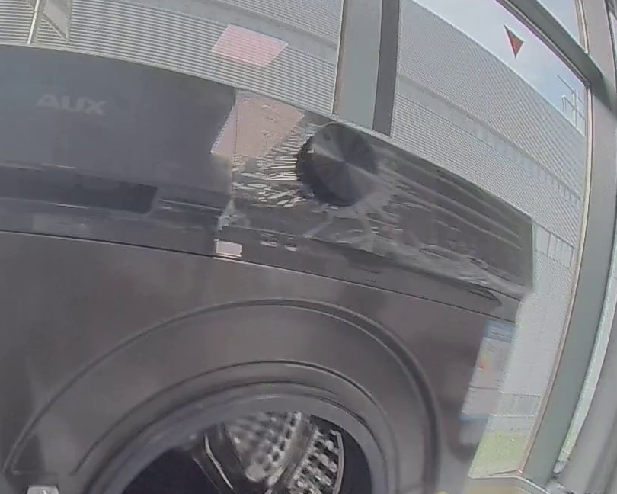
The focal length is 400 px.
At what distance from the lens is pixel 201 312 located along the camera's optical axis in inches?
10.39

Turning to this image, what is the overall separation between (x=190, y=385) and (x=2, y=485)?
148 mm

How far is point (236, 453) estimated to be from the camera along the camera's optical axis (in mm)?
608

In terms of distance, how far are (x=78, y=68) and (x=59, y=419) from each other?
23.5 cm

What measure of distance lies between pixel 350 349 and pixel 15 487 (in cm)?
29.2

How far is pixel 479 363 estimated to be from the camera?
420mm

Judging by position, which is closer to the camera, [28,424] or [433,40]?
[28,424]

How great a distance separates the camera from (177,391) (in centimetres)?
25.9

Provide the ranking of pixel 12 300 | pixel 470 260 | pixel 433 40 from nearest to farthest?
pixel 12 300
pixel 470 260
pixel 433 40

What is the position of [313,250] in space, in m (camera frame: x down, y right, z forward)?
(0.002, 0.004, 0.301)

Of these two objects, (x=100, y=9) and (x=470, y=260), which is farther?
(x=100, y=9)

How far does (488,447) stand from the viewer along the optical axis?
164.5cm

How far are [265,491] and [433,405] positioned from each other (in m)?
0.42

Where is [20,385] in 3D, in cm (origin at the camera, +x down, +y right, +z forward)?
(8.0, -18.1, 19.6)

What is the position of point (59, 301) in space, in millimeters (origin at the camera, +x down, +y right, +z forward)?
(27, -152, 211)

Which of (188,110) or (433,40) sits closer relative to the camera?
(188,110)

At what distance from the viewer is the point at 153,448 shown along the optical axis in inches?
9.55

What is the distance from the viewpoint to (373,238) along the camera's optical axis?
12.72 inches

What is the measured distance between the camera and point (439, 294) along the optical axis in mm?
376

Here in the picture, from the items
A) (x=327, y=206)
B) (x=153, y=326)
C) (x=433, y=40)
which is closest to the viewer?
(x=153, y=326)

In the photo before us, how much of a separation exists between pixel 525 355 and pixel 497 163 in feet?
2.80

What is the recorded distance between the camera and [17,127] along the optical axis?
0.643 ft

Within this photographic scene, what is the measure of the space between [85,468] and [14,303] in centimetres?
13.2
